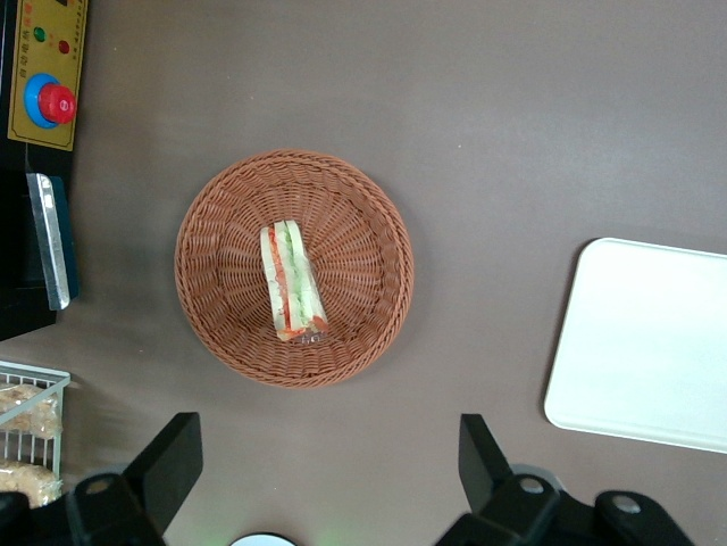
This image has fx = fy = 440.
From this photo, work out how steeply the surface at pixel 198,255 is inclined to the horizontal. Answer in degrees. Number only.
61
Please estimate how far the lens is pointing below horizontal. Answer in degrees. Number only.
80
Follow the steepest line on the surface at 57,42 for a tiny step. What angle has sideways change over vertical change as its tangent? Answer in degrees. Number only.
2
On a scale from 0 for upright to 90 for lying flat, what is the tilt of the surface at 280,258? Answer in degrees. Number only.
47
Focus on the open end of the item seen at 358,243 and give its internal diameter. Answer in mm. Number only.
275
